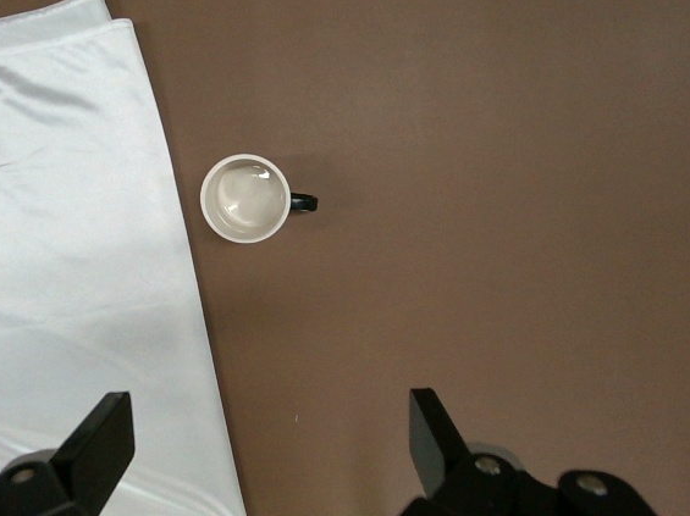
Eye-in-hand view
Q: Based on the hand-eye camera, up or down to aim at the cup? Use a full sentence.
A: To point straight at the cup, the robot's hand shifts in its camera picture up.
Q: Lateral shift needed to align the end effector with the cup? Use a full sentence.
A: Relative to the jaws, the side-to-side position of the cup is 5.4 cm to the left.
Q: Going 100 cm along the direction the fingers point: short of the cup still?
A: No
